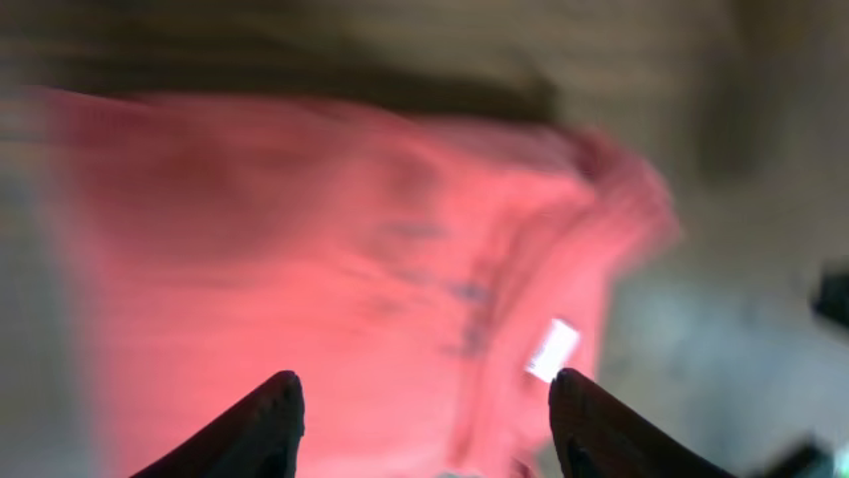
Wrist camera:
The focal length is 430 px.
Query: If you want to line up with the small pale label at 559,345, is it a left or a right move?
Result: Right, as far as I can tell.
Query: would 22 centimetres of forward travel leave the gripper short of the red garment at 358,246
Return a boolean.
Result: false
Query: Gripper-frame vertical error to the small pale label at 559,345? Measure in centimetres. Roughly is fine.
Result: Go 8 centimetres down.
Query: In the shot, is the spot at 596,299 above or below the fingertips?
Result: In the shot, the spot at 596,299 is above the fingertips.
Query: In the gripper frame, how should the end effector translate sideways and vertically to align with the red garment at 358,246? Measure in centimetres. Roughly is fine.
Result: You'd move 3 centimetres to the left and 2 centimetres down.
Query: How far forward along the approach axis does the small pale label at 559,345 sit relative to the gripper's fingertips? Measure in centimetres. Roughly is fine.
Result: 11 centimetres forward.
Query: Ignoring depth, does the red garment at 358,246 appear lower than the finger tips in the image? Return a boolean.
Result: False.
